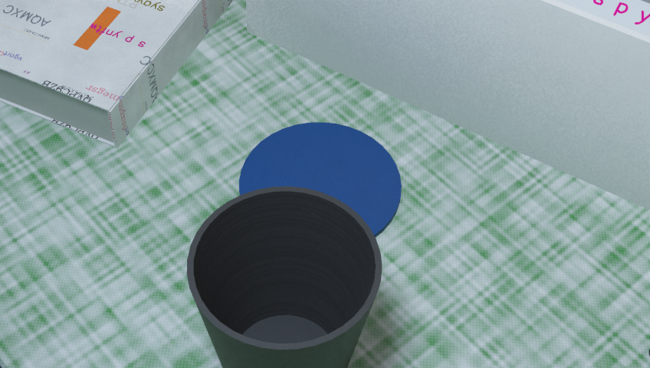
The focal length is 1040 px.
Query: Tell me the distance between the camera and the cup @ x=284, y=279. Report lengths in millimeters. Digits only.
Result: 544
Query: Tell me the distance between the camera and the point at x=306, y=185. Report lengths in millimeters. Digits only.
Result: 620
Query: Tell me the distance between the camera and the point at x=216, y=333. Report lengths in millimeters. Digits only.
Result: 463
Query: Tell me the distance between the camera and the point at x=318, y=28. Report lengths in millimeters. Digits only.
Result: 663
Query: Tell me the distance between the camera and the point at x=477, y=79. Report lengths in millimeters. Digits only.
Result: 620
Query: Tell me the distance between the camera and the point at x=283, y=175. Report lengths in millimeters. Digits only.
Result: 623
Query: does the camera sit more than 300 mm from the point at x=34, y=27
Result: Yes.
